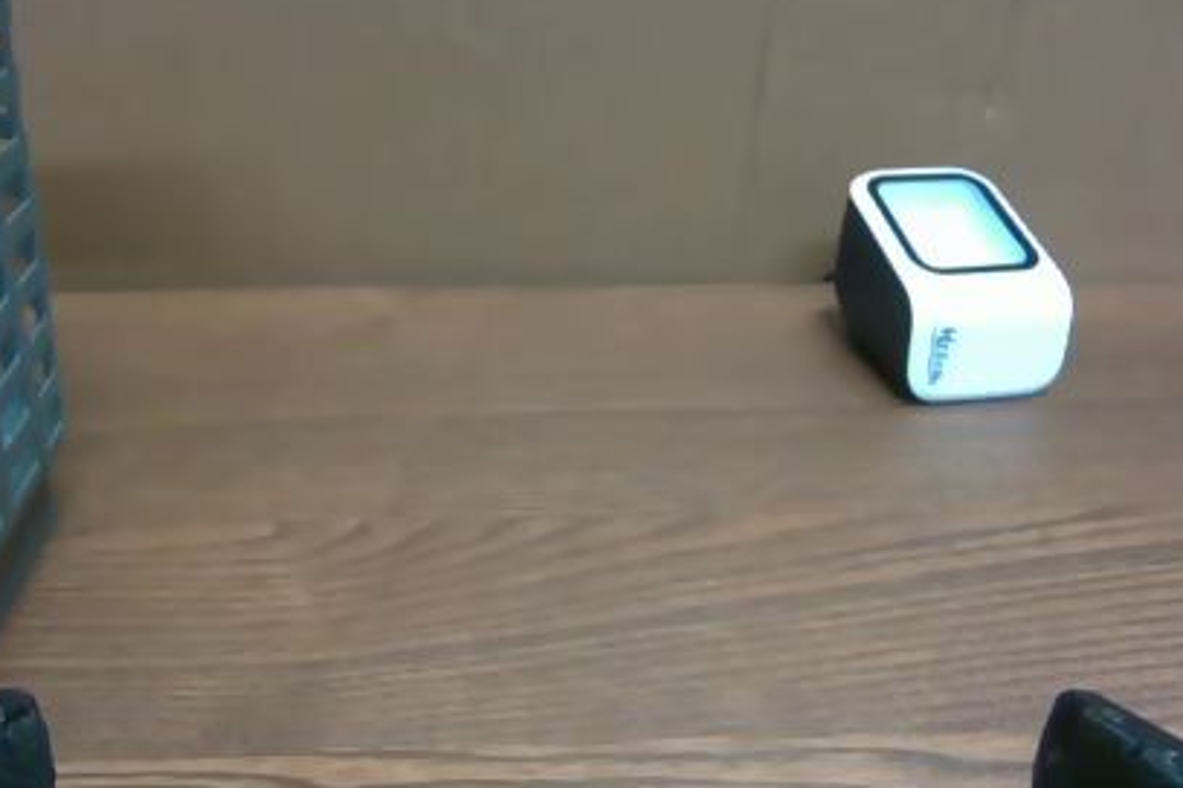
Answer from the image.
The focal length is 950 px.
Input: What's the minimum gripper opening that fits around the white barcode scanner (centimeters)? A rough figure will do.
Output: Approx. 12 cm.
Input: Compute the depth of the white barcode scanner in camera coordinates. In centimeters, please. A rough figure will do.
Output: Approx. 46 cm.
